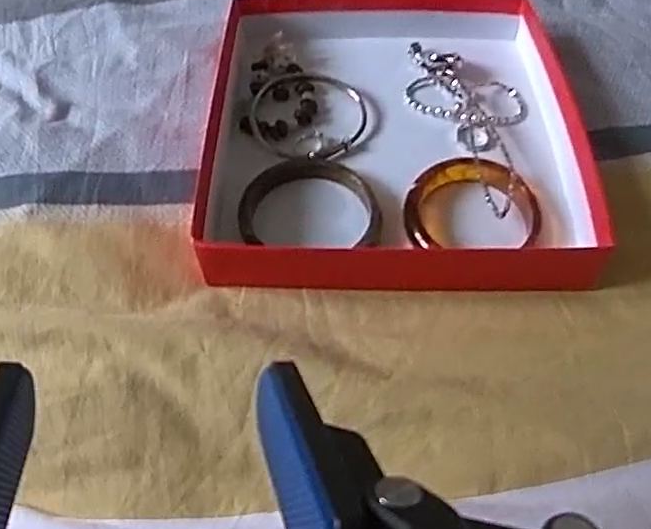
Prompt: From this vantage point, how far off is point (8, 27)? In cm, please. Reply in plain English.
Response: Approximately 42.2 cm.

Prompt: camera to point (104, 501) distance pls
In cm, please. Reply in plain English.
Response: Point (104, 501) sits about 23.5 cm away.

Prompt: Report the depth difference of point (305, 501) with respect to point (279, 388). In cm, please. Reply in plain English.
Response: Something like -2.2 cm.

